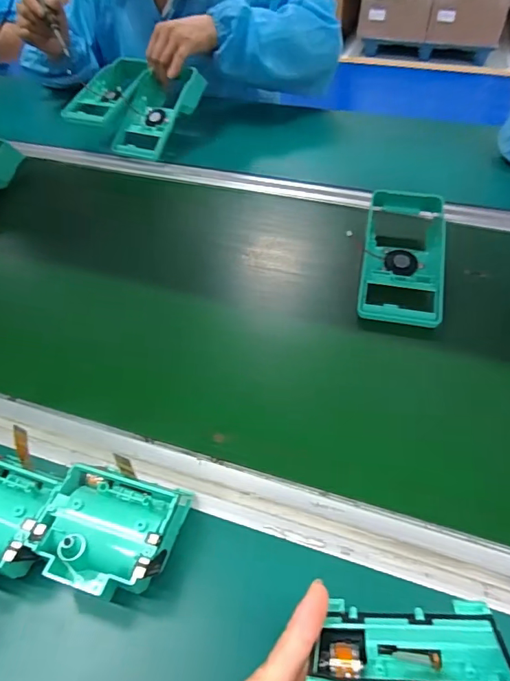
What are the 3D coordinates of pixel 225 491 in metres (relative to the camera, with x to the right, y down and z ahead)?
(-0.021, 0.107, 0.323)

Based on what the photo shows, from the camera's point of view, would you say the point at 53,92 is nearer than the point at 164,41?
No

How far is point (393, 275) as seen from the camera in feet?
1.548

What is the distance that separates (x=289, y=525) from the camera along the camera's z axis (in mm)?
309

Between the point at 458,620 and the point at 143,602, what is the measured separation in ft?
0.603

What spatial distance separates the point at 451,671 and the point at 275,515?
0.152m

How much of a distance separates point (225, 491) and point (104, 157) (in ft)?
1.899

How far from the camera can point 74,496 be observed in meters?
0.283

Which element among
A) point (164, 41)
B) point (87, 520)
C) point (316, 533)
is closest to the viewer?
point (87, 520)

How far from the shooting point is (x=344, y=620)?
19.4 cm

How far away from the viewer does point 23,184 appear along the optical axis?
2.272ft

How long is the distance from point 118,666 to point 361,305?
13.67 inches

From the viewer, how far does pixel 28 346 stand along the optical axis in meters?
0.823

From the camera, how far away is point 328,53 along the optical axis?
797mm

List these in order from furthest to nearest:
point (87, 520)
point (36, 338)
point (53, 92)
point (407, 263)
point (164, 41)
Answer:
point (53, 92) → point (36, 338) → point (164, 41) → point (407, 263) → point (87, 520)

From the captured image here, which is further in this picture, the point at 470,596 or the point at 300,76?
the point at 300,76

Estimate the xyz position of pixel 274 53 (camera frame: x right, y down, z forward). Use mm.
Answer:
(32, -468, 744)

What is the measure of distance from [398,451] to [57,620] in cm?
74.8

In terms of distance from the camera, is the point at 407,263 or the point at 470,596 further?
the point at 407,263

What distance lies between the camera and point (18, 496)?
0.284m

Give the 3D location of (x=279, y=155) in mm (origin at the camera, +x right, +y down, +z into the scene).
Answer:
(45, -341, 843)

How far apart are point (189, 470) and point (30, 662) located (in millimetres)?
142

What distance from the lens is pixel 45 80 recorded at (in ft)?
3.024
